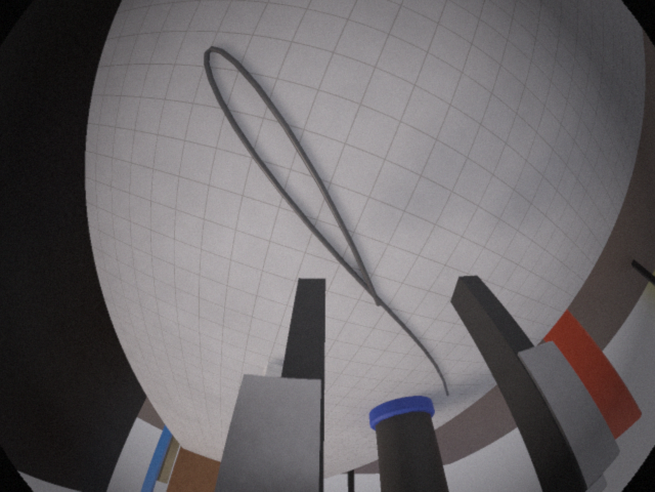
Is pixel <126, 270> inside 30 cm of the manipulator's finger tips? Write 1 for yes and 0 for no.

1

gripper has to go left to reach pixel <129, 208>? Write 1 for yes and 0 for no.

1

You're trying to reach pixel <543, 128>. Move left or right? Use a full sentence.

With respect to the fingers, pixel <543, 128> is located on the right.

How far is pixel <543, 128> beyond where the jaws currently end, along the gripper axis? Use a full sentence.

Moving straight along its axis, the tool tip reaches the level of pixel <543, 128> after 4.0 cm.

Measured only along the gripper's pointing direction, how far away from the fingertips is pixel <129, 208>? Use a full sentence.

Ignoring sideways offset, pixel <129, 208> is ahead of the fingertips along the gripper's pointing direction by 4.7 cm.

